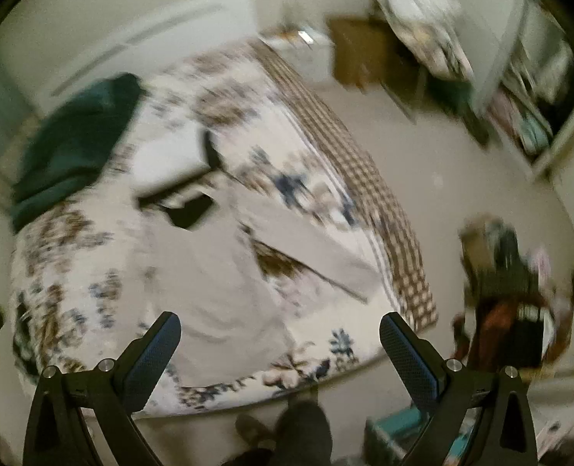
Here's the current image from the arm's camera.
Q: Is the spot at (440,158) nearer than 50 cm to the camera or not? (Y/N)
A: N.
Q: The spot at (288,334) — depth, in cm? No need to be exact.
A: 43 cm.
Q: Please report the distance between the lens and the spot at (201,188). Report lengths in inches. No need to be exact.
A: 23 in.
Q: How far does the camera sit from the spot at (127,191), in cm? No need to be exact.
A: 60 cm.
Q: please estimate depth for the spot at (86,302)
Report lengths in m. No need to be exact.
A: 0.46 m.
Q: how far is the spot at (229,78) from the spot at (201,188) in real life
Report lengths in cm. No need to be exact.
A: 60 cm.
